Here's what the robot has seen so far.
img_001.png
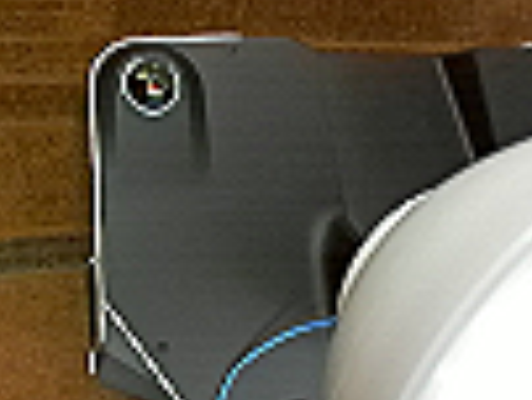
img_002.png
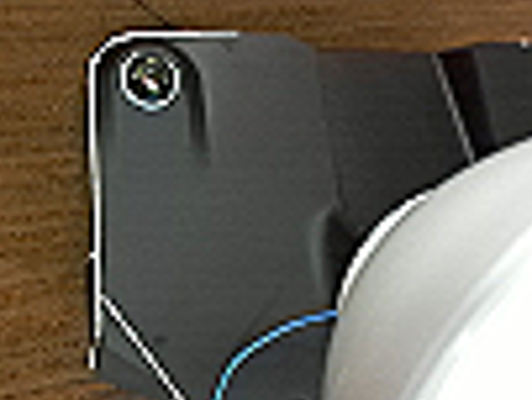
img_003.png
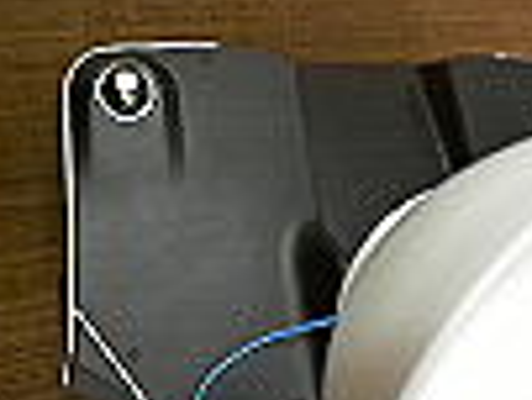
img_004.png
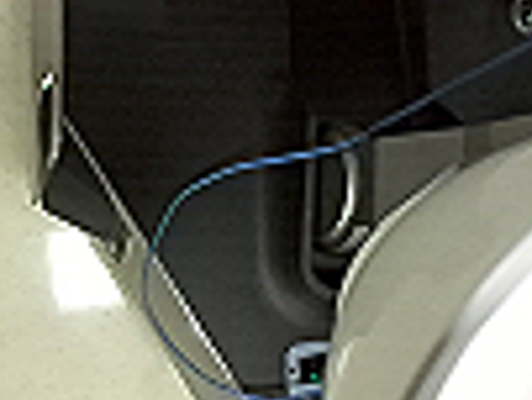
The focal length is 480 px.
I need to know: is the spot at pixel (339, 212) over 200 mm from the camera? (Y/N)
Y
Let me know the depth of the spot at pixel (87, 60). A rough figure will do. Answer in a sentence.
The spot at pixel (87, 60) is at a depth of 418 mm.
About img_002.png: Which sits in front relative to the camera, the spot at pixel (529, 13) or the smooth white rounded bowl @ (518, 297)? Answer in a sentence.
In the depth comparison of the spot at pixel (529, 13) and the smooth white rounded bowl @ (518, 297), the closer one is the smooth white rounded bowl @ (518, 297).
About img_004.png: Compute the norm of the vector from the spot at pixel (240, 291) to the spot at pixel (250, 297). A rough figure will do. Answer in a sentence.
A straight line from the spot at pixel (240, 291) to the spot at pixel (250, 297) would be 12 mm long.
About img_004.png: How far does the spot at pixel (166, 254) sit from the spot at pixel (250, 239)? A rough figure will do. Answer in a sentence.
The direct distance between the spot at pixel (250, 239) and the spot at pixel (166, 254) works out to 81 mm.
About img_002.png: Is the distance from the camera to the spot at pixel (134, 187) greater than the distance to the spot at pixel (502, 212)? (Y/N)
Y
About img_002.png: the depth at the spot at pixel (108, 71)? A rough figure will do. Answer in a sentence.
The image puts the spot at pixel (108, 71) at a depth of 435 mm.
